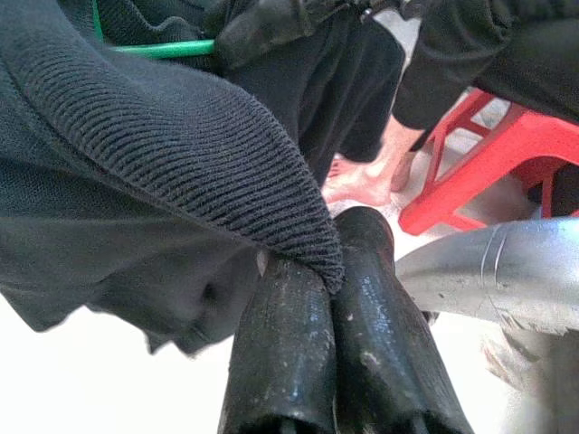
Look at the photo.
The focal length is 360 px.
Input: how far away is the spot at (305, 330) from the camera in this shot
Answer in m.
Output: 0.057 meters
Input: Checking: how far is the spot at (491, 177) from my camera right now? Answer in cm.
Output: 71.2 centimeters
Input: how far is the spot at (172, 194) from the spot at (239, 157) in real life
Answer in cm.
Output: 1.5 centimeters
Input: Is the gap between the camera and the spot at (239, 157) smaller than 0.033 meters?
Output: no
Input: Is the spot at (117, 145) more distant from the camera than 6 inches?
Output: no
